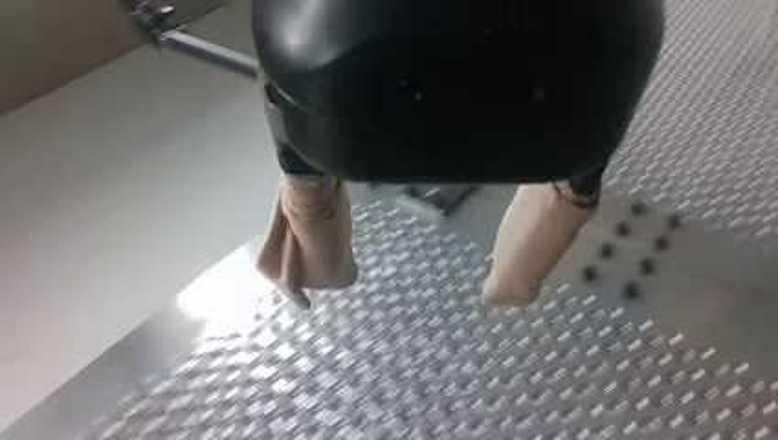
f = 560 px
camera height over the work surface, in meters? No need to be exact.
It's 0.32 m up.

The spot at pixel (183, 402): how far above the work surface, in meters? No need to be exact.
It's 0.00 m up.

